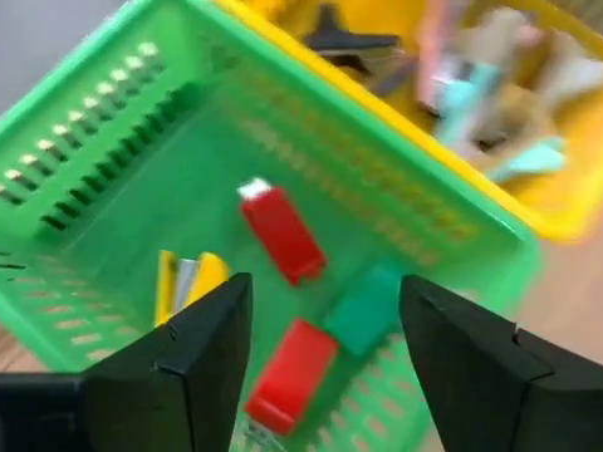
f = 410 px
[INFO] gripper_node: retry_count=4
Please tell me the depth of the green basket @ (77, 177) as seen from the camera.
Answer: approximately 15.1 cm
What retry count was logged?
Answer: 4
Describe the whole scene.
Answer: A green plastic basket with slotted sides sits below a dark two-fingered gripper, holding two red block-like items, a teal item and a yellow and grey object. Next to it is a yellow container filled with a jumble of items in black, pink, teal and tan. The image is rather blurry.
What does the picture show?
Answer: A dark gripper reaches over a green basket holding a few colourful objects, with a fuller yellow container beside it.
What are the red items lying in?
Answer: A green plastic basket
If you measured straight from the green basket @ (77, 177) to the point @ (279, 235) with a ruler, what would you get?
Answer: approximately 7.9 cm
